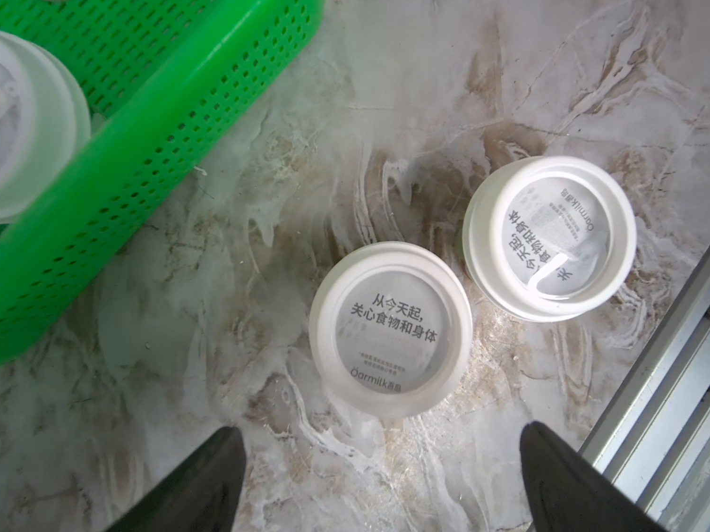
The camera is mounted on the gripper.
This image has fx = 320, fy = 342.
which one is more distant the basket or the yogurt cup at (391, 312)
The yogurt cup.
How broad is the yogurt cup at (391, 312)?
0.068 metres.
